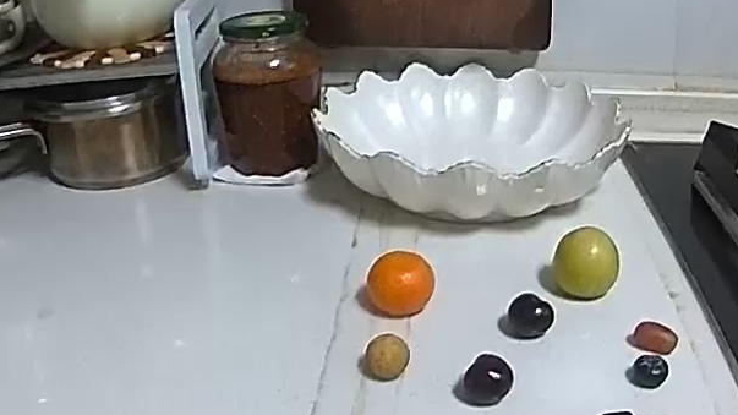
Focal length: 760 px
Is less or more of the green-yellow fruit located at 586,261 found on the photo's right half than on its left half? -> more
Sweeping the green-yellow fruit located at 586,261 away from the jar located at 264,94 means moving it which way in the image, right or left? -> right
